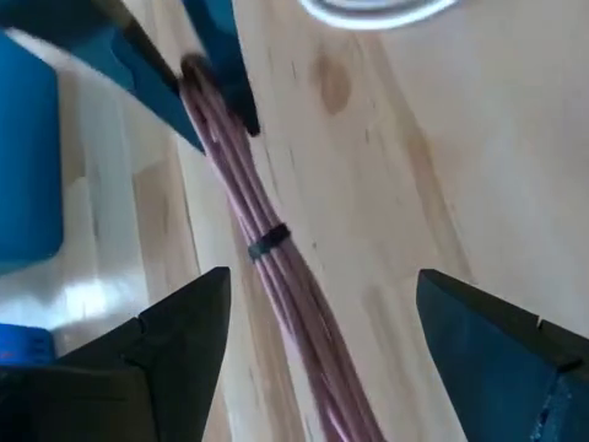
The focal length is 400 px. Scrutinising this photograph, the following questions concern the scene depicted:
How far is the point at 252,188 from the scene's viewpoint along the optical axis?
4.83 inches

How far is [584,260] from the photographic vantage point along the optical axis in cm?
15.6

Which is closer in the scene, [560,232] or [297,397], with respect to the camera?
[560,232]

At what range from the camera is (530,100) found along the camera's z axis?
0.173 metres

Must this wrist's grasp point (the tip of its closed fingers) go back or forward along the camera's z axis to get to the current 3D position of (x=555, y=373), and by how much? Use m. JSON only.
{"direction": "back", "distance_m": 0.049}

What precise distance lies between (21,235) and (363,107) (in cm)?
23.8

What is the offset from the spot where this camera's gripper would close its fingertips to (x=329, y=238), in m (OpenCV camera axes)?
(0.009, -0.011, 0.094)

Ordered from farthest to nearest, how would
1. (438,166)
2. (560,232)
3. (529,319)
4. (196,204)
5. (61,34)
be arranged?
(196,204) > (438,166) > (560,232) > (61,34) > (529,319)

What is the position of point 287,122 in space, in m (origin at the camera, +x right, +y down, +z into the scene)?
(-0.004, -0.055, 0.225)

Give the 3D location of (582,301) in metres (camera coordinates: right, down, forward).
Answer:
(0.112, 0.031, 0.154)

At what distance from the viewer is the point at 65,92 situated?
0.321 meters

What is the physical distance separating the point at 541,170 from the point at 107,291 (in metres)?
0.261

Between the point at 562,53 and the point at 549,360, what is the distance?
0.530 ft

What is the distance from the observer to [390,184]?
7.63 inches

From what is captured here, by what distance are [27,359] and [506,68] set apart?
0.326m

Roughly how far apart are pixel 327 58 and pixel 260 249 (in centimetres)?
14.5

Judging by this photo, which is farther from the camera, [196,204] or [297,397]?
[196,204]

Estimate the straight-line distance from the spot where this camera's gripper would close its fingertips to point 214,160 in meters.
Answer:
0.058

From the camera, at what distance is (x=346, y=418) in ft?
0.317

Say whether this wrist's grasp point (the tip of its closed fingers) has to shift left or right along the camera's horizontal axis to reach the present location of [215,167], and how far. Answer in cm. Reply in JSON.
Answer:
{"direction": "left", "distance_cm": 3.5}

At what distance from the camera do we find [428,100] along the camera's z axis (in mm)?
192

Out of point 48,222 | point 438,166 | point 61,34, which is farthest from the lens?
point 48,222

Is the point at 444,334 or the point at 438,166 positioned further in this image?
the point at 438,166

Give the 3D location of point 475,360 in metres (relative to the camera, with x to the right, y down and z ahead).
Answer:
(0.037, 0.028, 0.080)

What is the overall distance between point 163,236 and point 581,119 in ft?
0.740

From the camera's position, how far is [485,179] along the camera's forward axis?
6.92 inches

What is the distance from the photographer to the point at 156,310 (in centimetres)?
7.8
